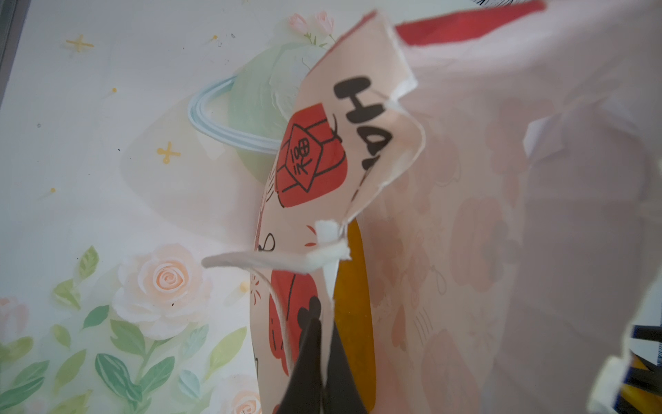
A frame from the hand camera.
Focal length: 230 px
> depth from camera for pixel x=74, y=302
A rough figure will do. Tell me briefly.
The distance from the camera to pixel x=74, y=302 is 24cm.
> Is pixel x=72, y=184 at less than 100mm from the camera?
No
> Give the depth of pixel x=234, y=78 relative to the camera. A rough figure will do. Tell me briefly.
Pixel x=234, y=78 has a depth from the camera of 28cm.
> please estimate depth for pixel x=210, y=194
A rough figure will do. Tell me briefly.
Seen from the camera, pixel x=210, y=194 lies at a depth of 27cm.
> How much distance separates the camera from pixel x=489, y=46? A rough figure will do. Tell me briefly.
Pixel x=489, y=46 sits 6cm from the camera.
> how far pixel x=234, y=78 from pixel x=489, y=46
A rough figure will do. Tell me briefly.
The 3D distance between pixel x=234, y=78 and pixel x=489, y=46 comes to 29cm.
